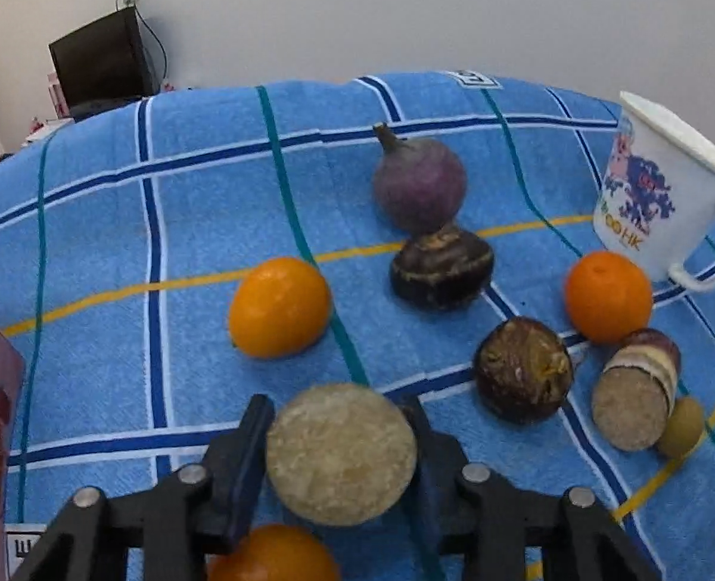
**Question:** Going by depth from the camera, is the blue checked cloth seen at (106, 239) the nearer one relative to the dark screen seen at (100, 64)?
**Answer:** yes

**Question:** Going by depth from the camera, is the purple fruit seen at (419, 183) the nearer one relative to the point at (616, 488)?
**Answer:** no

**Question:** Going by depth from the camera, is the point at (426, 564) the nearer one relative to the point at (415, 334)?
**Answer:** yes

